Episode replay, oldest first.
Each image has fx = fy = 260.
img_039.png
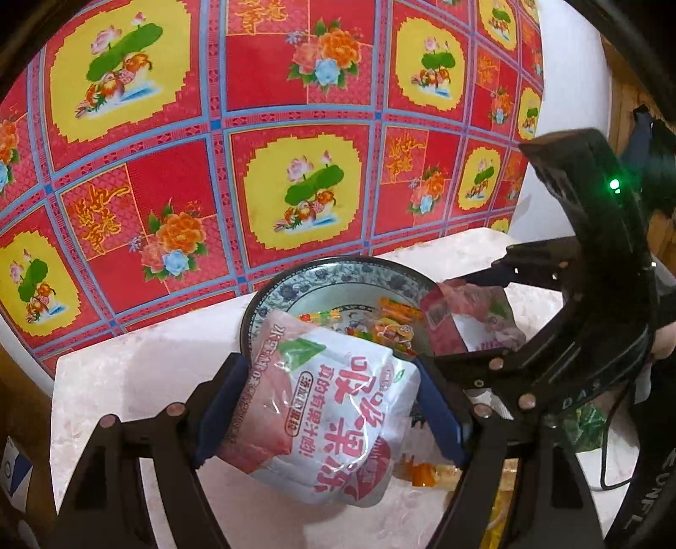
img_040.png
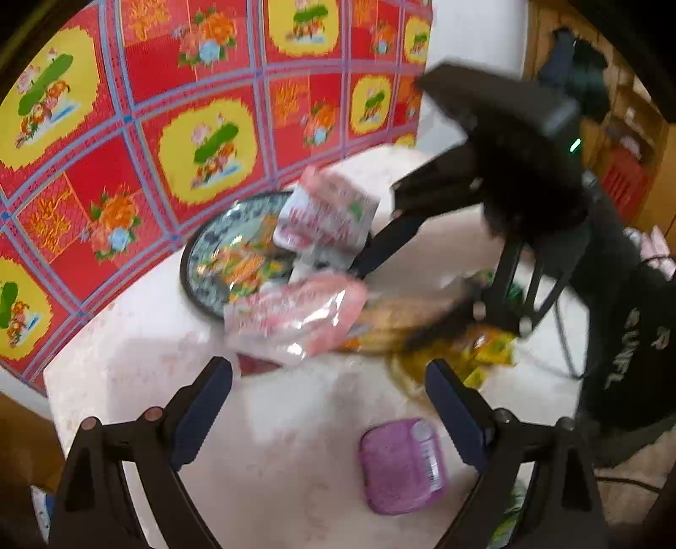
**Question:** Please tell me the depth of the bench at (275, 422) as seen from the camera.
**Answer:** roughly 14.7 cm

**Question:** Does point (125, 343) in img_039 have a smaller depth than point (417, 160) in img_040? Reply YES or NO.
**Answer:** YES

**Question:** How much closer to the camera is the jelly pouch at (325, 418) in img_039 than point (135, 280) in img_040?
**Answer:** 15.1 cm

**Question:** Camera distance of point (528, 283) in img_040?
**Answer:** roughly 21.4 cm

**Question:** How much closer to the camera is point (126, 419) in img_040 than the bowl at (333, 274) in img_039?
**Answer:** 11.5 cm

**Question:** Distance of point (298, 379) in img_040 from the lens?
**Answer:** roughly 16.6 cm

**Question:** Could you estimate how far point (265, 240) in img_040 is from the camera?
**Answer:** roughly 22.8 cm

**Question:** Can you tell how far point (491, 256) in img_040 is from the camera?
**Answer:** roughly 23.8 cm

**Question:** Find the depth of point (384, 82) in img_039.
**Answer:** roughly 18.3 cm

